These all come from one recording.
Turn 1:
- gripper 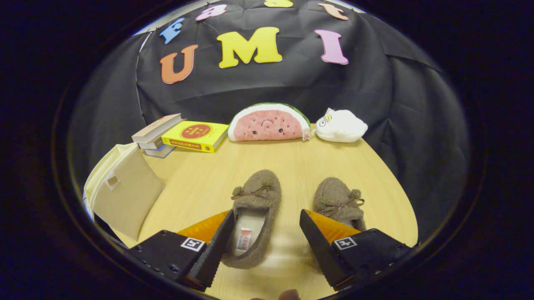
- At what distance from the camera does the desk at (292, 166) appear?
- 35.5 cm
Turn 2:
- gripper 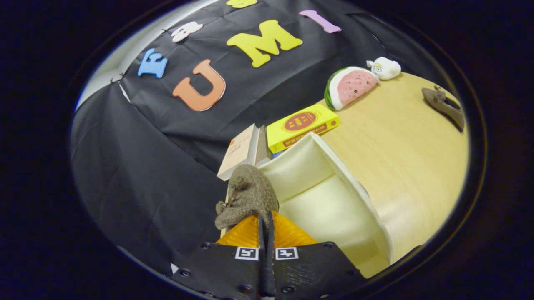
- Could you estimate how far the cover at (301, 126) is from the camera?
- 43.9 cm
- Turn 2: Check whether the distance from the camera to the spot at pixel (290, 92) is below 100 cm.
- Yes
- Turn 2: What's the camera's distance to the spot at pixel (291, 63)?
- 57.8 cm
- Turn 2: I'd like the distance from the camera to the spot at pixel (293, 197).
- 28.7 cm
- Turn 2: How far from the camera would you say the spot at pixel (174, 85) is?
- 58.2 cm
